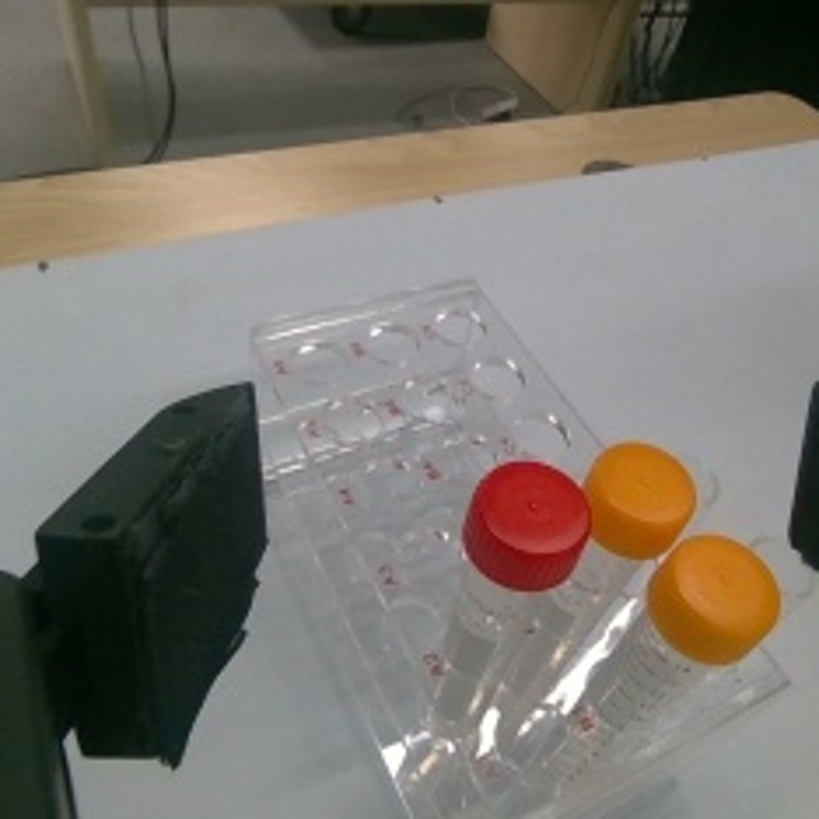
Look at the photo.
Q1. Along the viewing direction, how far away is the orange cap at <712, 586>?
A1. 130 millimeters

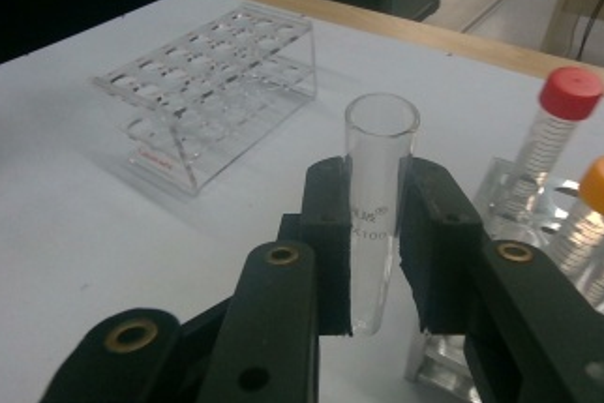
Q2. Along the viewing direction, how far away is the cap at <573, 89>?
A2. 151 millimeters

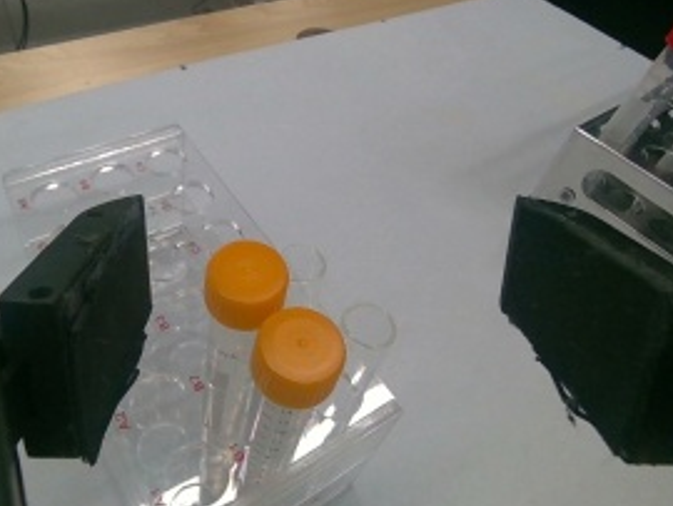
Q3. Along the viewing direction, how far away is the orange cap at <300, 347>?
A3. 120 millimeters

